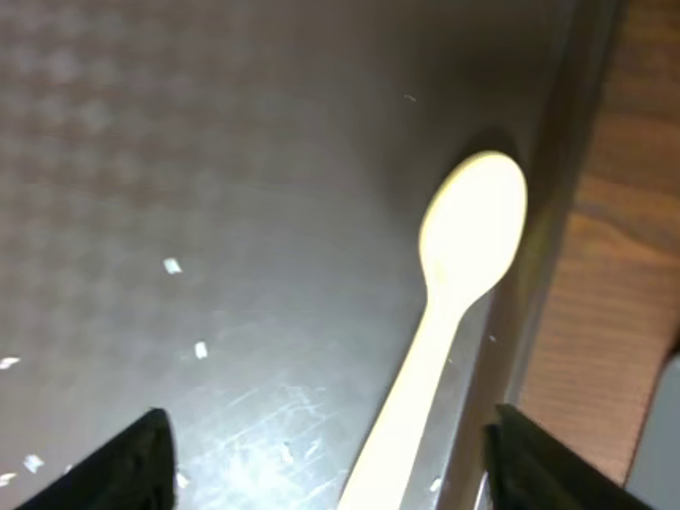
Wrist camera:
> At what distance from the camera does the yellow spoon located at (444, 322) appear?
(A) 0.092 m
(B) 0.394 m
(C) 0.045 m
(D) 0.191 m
(D) 0.191 m
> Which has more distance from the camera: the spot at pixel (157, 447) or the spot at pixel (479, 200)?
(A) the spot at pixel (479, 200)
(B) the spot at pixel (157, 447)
(A) the spot at pixel (479, 200)
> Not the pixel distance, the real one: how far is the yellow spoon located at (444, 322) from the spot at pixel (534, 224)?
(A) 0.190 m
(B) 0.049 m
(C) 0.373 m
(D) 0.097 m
(B) 0.049 m
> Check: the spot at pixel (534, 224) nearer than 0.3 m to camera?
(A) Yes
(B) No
(A) Yes
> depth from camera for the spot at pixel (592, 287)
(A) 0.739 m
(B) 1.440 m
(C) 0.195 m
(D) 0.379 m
(C) 0.195 m
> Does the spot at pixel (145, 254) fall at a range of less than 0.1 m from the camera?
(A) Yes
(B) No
(B) No
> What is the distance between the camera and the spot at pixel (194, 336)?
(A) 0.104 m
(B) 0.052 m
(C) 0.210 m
(C) 0.210 m
